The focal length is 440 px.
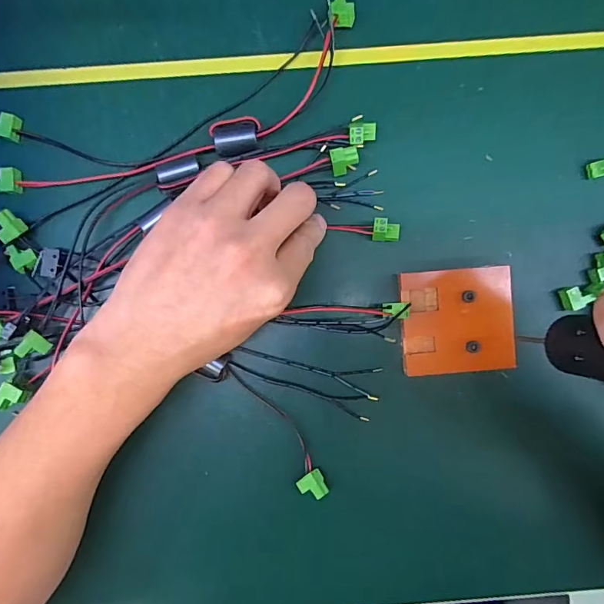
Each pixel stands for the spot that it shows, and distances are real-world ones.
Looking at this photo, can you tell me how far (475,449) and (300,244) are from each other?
7.73 inches

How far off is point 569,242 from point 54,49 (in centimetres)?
38.2

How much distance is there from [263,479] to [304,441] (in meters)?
0.042

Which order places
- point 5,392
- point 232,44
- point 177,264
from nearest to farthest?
point 177,264
point 5,392
point 232,44

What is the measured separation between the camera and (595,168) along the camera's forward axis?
0.313m

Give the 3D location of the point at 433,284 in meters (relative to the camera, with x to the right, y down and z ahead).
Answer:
(0.092, -0.012, 0.312)

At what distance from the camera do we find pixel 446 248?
321mm

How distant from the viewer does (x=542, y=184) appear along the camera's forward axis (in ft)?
1.045

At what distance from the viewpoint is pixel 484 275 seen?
1.015ft

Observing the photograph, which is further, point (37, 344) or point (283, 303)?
point (37, 344)

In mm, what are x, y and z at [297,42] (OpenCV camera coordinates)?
(-3, -177, 309)

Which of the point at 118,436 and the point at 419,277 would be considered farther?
the point at 419,277

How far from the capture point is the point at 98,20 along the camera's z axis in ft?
1.000

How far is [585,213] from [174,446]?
33.9cm

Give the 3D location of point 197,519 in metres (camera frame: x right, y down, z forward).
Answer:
(-0.077, 0.161, 0.320)

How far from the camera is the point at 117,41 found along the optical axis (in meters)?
0.310

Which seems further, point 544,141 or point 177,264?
point 544,141

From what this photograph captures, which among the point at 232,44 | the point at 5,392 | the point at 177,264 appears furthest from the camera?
the point at 232,44

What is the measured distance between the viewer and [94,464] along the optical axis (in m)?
0.246

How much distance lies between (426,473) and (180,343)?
197mm

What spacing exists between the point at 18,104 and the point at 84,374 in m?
0.202

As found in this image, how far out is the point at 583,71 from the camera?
32.7 centimetres

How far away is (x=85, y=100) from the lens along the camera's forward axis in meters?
0.307
